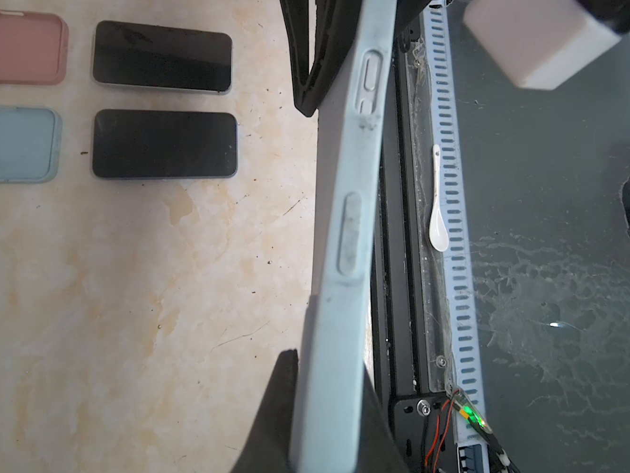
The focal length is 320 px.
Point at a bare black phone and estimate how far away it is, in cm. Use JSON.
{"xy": [148, 144], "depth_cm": 34.5}
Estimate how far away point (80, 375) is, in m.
0.305
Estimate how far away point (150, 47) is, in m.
0.362
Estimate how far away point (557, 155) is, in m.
0.454
